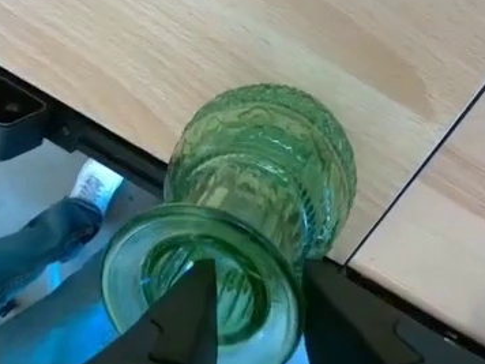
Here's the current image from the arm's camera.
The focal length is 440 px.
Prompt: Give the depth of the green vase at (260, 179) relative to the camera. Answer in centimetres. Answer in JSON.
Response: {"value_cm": 13.2}

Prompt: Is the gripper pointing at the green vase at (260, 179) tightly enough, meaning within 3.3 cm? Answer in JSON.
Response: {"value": true}

